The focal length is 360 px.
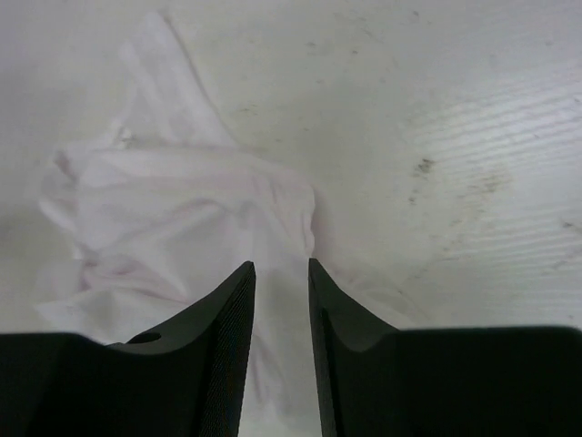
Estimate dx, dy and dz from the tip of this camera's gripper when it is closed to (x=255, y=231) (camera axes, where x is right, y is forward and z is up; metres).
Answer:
(-0.017, 0.064, 0.013)

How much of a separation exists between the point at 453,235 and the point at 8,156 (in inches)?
15.60

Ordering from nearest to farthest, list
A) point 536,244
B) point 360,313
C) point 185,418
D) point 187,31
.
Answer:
point 185,418 → point 360,313 → point 536,244 → point 187,31

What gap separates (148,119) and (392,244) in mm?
195

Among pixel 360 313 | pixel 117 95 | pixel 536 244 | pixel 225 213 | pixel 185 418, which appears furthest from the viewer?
pixel 117 95

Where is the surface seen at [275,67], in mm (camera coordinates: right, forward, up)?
(-10, 218, 94)

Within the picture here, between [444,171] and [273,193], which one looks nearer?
[444,171]

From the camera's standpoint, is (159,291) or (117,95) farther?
(117,95)

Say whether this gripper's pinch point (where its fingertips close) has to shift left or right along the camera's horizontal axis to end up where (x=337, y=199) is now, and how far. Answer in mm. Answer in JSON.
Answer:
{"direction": "right", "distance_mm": 31}

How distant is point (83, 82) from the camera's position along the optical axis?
29.4cm

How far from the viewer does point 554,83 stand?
6.28 inches

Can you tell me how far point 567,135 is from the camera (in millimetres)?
158

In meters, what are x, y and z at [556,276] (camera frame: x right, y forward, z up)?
(0.120, 0.160, -0.025)

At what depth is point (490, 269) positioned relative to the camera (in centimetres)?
17.1

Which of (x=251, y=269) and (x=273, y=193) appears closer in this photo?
(x=251, y=269)

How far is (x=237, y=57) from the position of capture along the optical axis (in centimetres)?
23.0

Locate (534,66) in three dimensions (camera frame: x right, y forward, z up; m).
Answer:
(0.111, 0.163, 0.072)

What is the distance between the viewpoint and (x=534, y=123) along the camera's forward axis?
6.41 inches

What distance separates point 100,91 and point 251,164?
0.16 metres

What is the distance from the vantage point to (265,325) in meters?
0.22

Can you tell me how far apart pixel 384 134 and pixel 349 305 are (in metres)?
0.12

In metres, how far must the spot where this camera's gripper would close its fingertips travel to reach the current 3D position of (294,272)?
0.06

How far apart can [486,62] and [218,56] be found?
16.0 centimetres

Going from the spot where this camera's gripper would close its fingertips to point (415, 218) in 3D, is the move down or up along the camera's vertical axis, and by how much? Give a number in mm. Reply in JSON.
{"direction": "up", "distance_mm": 21}

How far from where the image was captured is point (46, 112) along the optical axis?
0.32m

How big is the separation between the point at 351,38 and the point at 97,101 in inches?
8.27

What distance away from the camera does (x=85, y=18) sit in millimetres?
292
